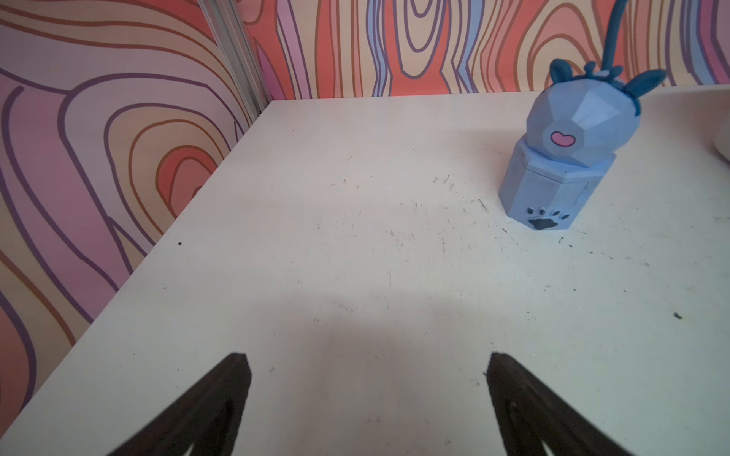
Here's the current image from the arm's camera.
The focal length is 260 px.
**Question:** Relative to where the hand is now, is the small blue figurine left or right?
**Answer:** I'm going with right.

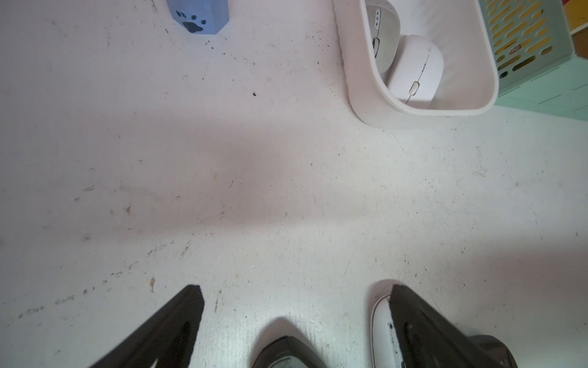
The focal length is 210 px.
**Question:** Relative to where the hand is now, is the white storage box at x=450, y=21 left or right?
**Answer:** I'm going with right.

